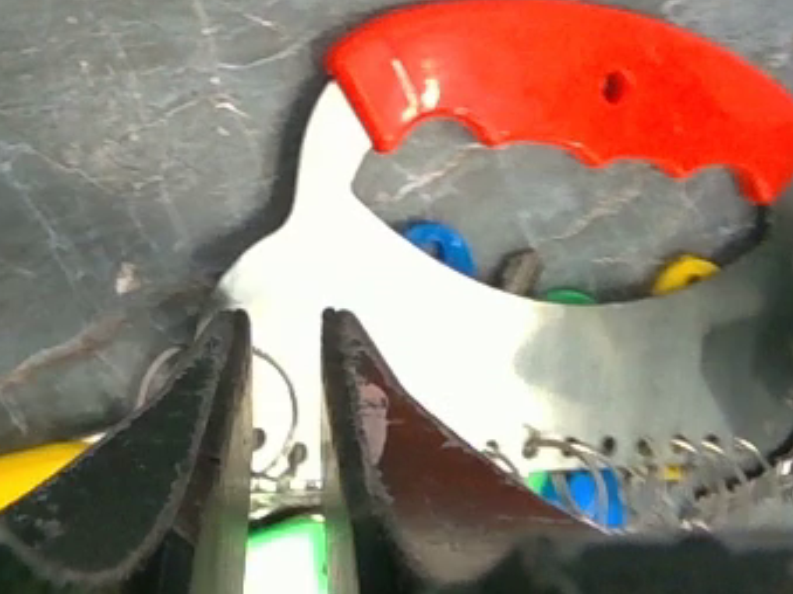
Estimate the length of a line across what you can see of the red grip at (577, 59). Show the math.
True size ~ 2.6 cm
Edges: (565, 147), (585, 4)
Apparent size = sqrt((585 - 565)**2 + (147 - 4)**2) = 144 px
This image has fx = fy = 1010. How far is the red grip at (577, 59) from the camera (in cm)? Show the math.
Distance from the camera = focal length * true size / apparent size = 1010 * 2.6 / 144 = 18.2 cm
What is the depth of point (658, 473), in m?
0.216
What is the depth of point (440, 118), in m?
0.179
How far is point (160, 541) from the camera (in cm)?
7.1
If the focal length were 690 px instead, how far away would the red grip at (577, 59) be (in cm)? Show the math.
Distance from the camera = focal length * true size / apparent size = 690 * 2.6 / 144 = 12.5 cm
